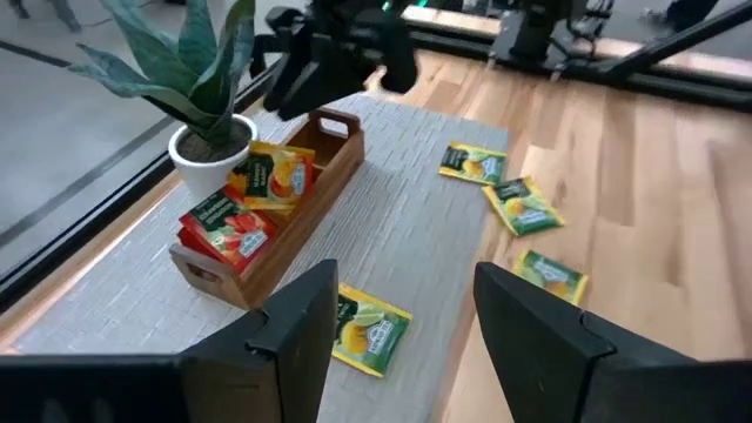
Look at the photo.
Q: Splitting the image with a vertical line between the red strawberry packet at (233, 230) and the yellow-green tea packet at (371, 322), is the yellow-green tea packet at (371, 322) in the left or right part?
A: right
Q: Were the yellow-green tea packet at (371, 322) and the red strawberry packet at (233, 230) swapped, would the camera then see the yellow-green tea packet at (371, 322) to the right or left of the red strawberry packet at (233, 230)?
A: left
